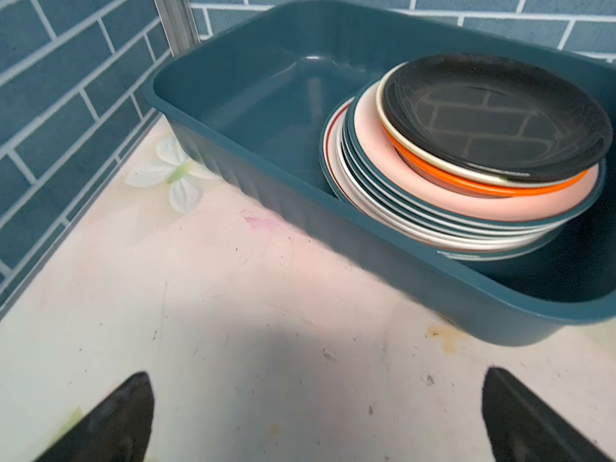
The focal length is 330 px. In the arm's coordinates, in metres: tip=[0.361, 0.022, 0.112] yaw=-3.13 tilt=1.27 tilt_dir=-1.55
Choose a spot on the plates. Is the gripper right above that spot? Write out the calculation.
Plates: at (492, 117)
Spot straight below the gripper: below the picture
Gap right in the picture ≈ 0.133 m
Gap up in the picture ≈ 0.178 m
Picture right, in the arm's axes = (cos(yaw), sin(yaw)) = (cos(-3.13), sin(-3.13)) = (-1.000, -0.012)
Picture up, in the arm's axes = (-sin(yaw), cos(yaw)) = (0.012, -1.000)
Move = gap right × picture right + gap up × picture up = 0.133 × (-1.000, -0.012) + 0.178 × (0.012, -1.000) = (-0.131, -0.180) m
New position = tip + move = (0.361, 0.022) + (-0.131, -0.180) = (0.230, -0.158) m
Distance to move = √((-0.131)² + (-0.180)²) = 0.223 m
Lined up (within 0.02 m)? 0.223 ≥ 0.02, so no
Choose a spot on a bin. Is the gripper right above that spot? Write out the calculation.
Bin: at (243, 85)
Spot straight below the gripper: below the picture
Gap right in the picture ≈ -0.077 m
Gap up in the picture ≈ 0.311 m
Picture right, in the arm's axes = (cos(yaw), sin(yaw)) = (cos(-3.13), sin(-3.13)) = (-1.000, -0.012)
Picture up, in the arm's axes = (-sin(yaw), cos(yaw)) = (0.012, -1.000)
Move = gap right × picture right + gap up × picture up = -0.077 × (-1.000, -0.012) + 0.311 × (0.012, -1.000) = (0.081, -0.310) m
New position = tip + move = (0.361, 0.022) + (0.081, -0.310) = (0.442, -0.288) m
Distance to move = √(0.081² + (-0.310)²) = 0.320 m
Lined up (within 0.02 m)? 0.320 ≥ 0.02, so no
